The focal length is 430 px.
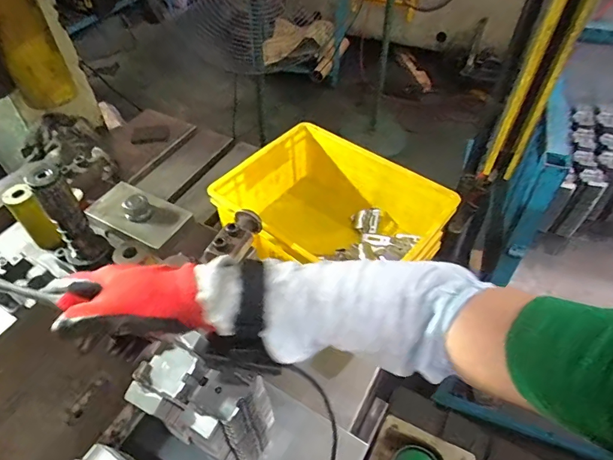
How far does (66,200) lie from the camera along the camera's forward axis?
1.626 ft

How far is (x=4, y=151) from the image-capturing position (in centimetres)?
103.2

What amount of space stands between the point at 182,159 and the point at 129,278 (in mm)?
685

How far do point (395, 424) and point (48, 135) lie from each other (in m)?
0.868

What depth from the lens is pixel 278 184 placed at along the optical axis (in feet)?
2.852

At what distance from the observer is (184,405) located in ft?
1.429

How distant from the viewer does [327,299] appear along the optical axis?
34.6cm

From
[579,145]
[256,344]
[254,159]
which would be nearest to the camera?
[256,344]

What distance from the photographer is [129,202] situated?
617 mm

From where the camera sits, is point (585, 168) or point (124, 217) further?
point (585, 168)

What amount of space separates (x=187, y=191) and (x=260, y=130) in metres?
1.461

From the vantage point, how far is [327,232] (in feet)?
2.650

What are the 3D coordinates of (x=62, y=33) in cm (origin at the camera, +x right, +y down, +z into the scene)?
(-50.5, -40.6, 85.7)

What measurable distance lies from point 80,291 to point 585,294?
1117 millimetres

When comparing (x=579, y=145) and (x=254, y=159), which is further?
(x=579, y=145)

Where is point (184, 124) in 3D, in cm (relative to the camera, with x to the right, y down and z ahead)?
(-30.6, -26.3, 105.1)

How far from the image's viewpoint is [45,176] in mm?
470

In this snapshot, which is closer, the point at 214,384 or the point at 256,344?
the point at 256,344

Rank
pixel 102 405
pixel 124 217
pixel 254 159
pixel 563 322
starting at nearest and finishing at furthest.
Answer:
pixel 563 322 → pixel 102 405 → pixel 124 217 → pixel 254 159

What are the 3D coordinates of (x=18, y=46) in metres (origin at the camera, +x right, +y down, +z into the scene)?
(-0.201, -0.128, 0.288)

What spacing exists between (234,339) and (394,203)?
1.664ft

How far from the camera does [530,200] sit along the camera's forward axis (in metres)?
0.831

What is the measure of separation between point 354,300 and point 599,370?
0.161 m
